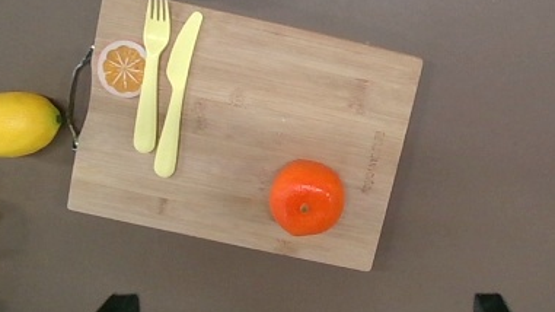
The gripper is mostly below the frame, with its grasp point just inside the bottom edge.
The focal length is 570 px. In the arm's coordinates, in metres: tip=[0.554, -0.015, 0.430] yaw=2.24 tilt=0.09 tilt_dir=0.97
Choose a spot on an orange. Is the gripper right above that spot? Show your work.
Orange: pixel (305, 199)
Where the gripper would land: (323, 81)
Error right in the image ~ -0.019 m
Error up in the image ~ -0.103 m
Image right, in the arm's axes = (cos(yaw), sin(yaw)) = (cos(2.24), sin(2.24)) = (-0.620, 0.784)
Image up, in the arm's axes = (-sin(yaw), cos(yaw)) = (-0.784, -0.620)
Move = error right * image right + error up * image up = -0.019 * (-0.620, 0.784) + (-0.103) * (-0.784, -0.620) = (0.093, 0.049) m
New position = tip + move = (0.554, -0.015) + (0.093, 0.049) = (0.647, 0.034) m
Distance to move = sqrt(0.093**2 + 0.049**2) = 0.105 m
Lined up (within 0.02 m)? 0.105 >= 0.02, so no
